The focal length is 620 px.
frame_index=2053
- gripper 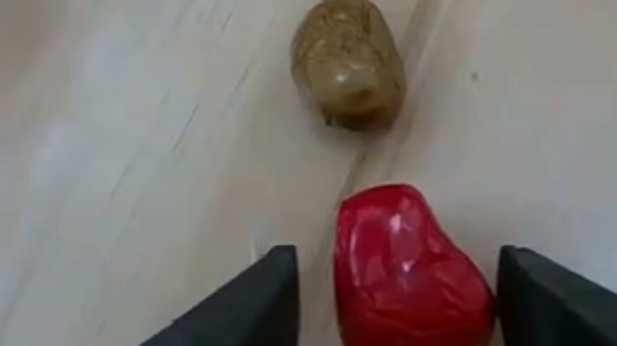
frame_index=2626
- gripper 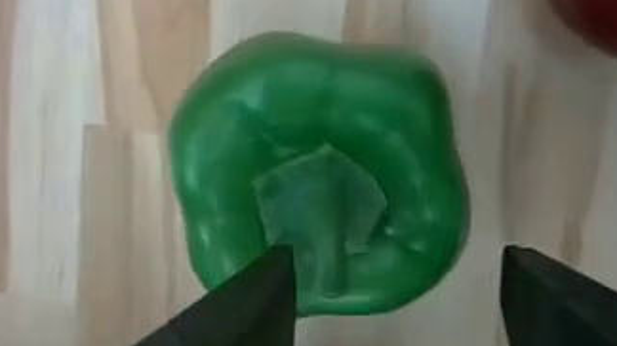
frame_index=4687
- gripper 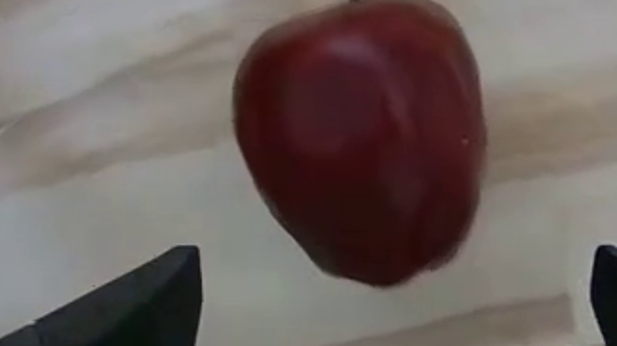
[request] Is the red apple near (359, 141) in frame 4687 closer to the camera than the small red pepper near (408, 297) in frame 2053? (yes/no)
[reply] no
